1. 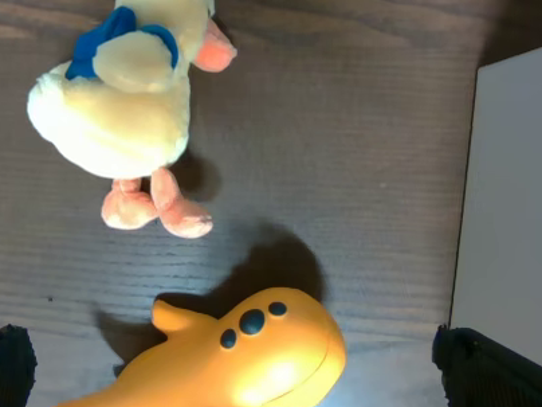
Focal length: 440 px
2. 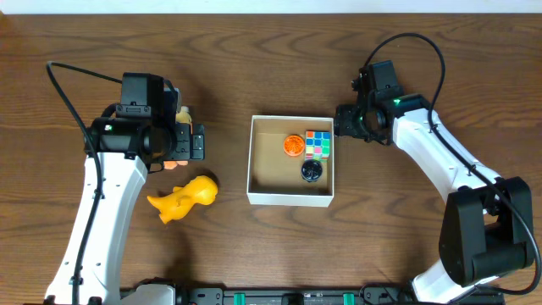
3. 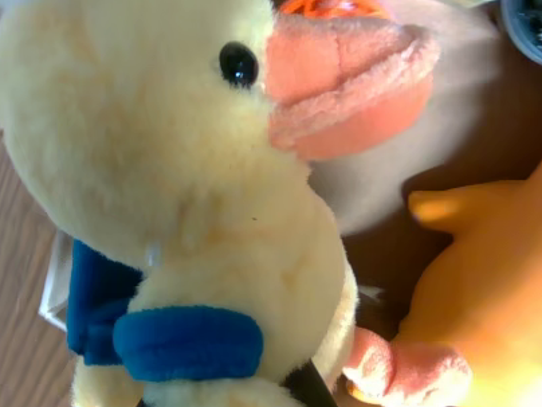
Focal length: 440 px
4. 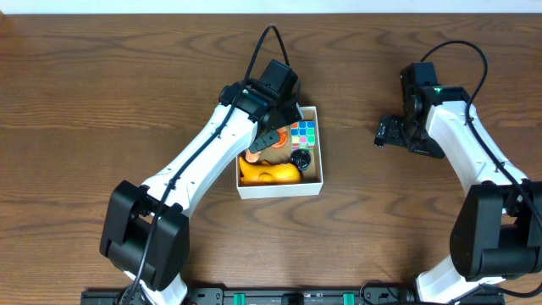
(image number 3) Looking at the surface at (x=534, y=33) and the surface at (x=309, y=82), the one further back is the surface at (x=534, y=33).
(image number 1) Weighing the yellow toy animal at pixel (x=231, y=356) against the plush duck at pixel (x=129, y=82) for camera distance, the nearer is the plush duck.
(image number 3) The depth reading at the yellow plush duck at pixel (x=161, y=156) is 7 centimetres.
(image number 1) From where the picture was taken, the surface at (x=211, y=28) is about 23 centimetres away.
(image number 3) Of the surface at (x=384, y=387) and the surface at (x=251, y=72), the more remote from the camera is the surface at (x=384, y=387).
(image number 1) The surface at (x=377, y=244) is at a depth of 28 centimetres.
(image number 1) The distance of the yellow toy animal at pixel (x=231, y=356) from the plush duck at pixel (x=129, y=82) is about 14 centimetres.
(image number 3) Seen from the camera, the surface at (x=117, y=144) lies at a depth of 7 centimetres.
